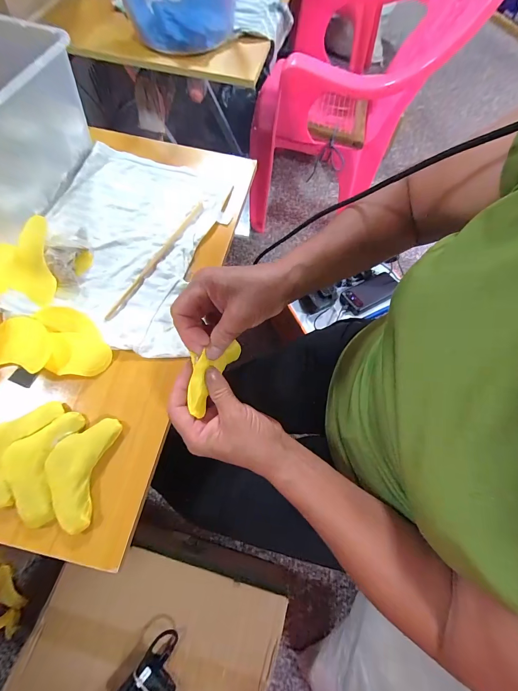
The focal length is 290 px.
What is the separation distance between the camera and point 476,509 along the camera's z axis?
0.543ft

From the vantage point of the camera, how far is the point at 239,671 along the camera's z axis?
509mm

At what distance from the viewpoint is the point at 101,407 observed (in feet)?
1.140

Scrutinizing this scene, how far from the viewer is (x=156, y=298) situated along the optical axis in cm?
39.6

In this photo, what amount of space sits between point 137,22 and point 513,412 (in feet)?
2.566

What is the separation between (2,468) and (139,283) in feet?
0.833

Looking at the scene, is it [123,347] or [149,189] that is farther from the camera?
[149,189]

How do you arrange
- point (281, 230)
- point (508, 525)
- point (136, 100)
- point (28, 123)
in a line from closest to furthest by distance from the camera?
point (508, 525) < point (28, 123) < point (136, 100) < point (281, 230)

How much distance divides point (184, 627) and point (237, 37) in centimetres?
108.3

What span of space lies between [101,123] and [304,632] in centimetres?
130.4

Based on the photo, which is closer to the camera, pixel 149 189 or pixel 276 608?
pixel 149 189

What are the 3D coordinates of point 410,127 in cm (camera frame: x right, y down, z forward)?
(68.2, -97.6, 132.2)

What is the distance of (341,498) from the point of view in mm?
275

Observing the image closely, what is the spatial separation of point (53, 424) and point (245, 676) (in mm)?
554

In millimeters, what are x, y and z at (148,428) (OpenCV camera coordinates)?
(-132, 99, 351)

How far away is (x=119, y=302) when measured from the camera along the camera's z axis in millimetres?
392

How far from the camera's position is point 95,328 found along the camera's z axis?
0.375 metres

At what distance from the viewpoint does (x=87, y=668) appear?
0.507m

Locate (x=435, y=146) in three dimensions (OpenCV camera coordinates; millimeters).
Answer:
(784, -883, 1307)

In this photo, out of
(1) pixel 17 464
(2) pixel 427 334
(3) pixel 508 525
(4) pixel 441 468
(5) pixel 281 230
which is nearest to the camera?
(3) pixel 508 525

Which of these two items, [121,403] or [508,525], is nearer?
[508,525]

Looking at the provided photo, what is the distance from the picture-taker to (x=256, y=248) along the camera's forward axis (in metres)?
1.043

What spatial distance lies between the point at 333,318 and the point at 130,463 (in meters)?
0.567
